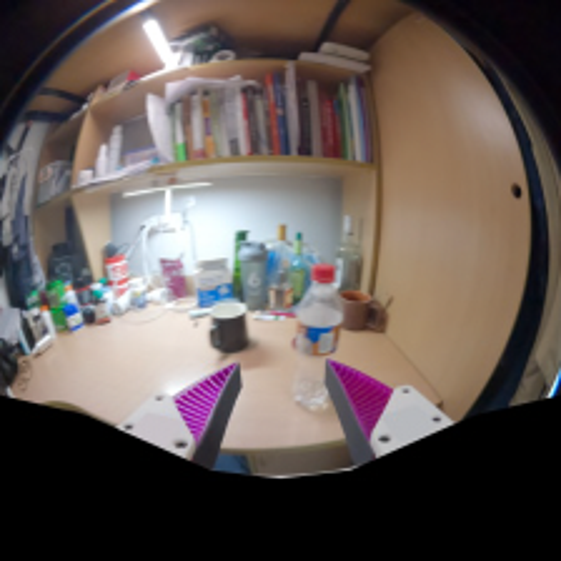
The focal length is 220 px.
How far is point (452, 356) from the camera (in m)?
0.308
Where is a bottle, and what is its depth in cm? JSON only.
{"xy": [319, 311], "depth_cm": 28.3}
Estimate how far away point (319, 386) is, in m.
0.315
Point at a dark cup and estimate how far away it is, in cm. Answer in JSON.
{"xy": [229, 331], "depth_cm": 49.0}
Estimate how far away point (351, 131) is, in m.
0.518
